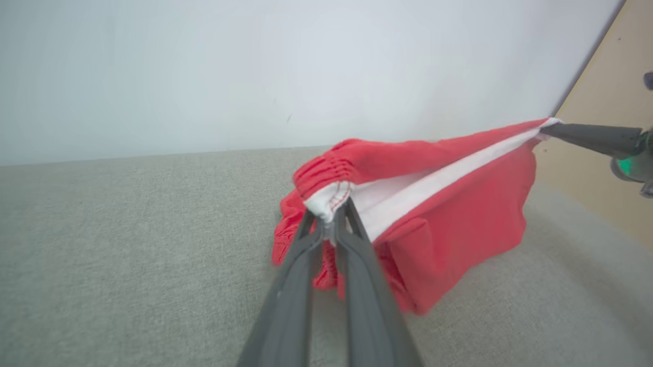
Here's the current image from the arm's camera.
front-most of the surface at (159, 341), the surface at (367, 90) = The surface at (159, 341)
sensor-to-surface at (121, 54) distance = 0.338 m
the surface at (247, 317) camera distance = 0.173 m
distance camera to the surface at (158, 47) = 0.355 m
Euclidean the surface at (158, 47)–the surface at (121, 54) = 0.052 m
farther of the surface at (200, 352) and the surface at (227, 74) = The surface at (227, 74)
